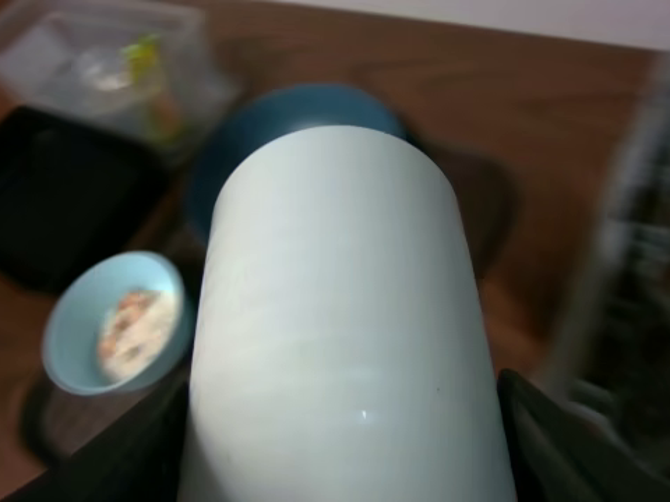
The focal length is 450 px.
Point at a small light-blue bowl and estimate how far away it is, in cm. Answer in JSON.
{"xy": [133, 271], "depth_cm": 40.3}
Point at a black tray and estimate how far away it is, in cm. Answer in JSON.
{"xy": [46, 202], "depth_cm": 53.1}
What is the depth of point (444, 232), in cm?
9.7
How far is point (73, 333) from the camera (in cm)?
39.0
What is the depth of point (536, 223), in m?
0.378
